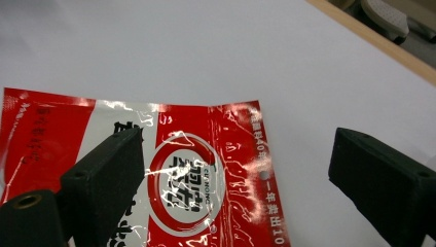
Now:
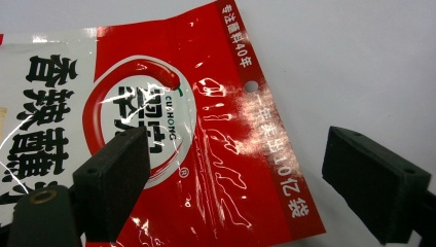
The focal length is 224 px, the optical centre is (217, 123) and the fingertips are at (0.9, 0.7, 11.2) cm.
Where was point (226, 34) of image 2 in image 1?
[251, 130]
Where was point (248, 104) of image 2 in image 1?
[260, 187]
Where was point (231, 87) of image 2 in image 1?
[250, 173]
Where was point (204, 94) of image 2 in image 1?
[231, 173]
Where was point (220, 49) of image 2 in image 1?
[246, 141]
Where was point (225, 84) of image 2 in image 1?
[247, 170]
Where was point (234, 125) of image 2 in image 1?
[250, 200]
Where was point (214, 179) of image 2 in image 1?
[233, 238]
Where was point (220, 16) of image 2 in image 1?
[248, 115]
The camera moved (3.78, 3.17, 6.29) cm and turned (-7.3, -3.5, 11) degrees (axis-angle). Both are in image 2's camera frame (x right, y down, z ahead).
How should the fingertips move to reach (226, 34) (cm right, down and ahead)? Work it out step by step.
Same point in image 1: (251, 130)
Lens distortion: small
Corrected for the turn = (251, 130) rotated by (7.3, 3.5, -11) degrees = (263, 93)
Shift in y = 93 − 34 = 59 px
Pixels from centre = 93 − 123 = -30 px
Depth = (focal length × move down − pixels from centre × move ahead) / shift = (224 × 3.17 − (-30) × 6.29) / 59 = (710.08 − (-188.7)) / 59 = 898.78 / 59 = 15.2 cm
Right of the camera = (x − centre x) × depth / focal length = (226 − 217) × 15.2 / 224 = 0.6 cm
Down from the camera = (y − centre y) × depth / focal length = (34 − 123) × 15.2 / 224 = -6.0 cm
From the fingertips = (right, down, depth) − fingertips = (0.6, -6.0, 15.2) − (0.9, 0.7, 11.2) = (-0.3, -6.7, 4.0) cm
Is that point where the fingertips would close? no
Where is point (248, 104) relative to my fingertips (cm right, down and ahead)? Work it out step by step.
Same point in image 1: (260, 187)
Lens distortion: small
Corrected for the turn = (260, 187) rotated by (7.3, 3.5, -11) degrees = (282, 147)
Shift in y = 147 − 104 = 43 px
Pixels from centre = 147 − 123 = 24 px
Depth = (focal length × move down − pixels from centre × move ahead) / shift = (224 × 3.17 − 24 × 6.29) / 43 = (710.08 − 150.96) / 43 = 559.12 / 43 = 13.0 cm
Right of the camera = (x − centre x) × depth / focal length = (248 − 217) × 13.0 / 224 = 1.8 cm
Down from the camera = (y − centre y) × depth / focal length = (104 − 123) × 13.0 / 224 = -1.1 cm
From the fingertips = (right, down, depth) − fingertips = (1.8, -1.1, 13.0) − (0.9, 0.7, 11.2) = (0.9, -1.8, 1.8) cm
Is that point where the fingertips would close? no
